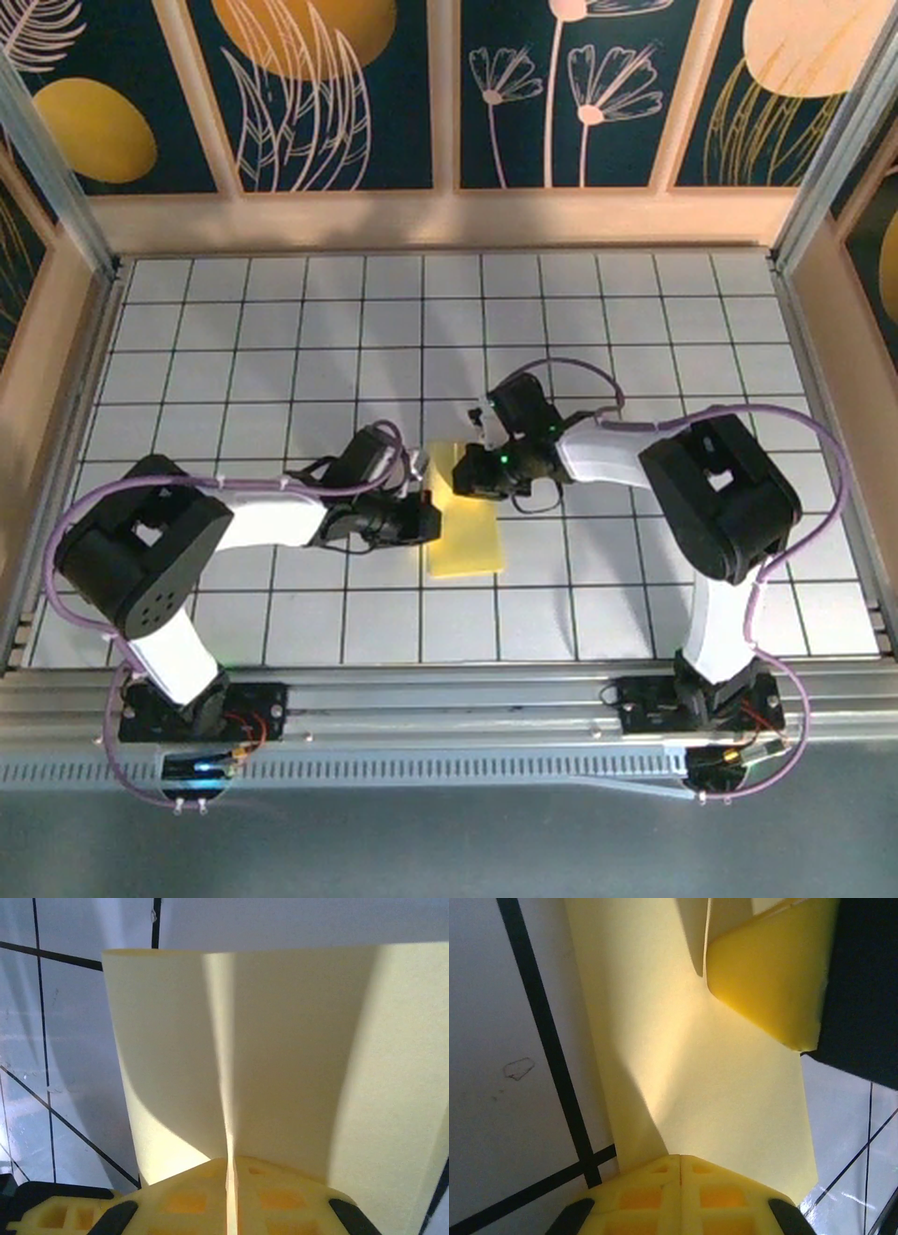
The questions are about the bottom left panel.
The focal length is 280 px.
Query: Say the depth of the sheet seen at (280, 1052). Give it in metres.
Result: It's roughly 0.073 metres from the lens.
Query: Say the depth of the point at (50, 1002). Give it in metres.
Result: It's roughly 0.159 metres from the lens.
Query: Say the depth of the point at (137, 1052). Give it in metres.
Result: It's roughly 0.115 metres from the lens.
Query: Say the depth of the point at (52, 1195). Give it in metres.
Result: It's roughly 0.120 metres from the lens.
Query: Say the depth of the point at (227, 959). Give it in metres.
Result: It's roughly 0.077 metres from the lens.
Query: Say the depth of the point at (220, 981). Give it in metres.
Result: It's roughly 0.080 metres from the lens.
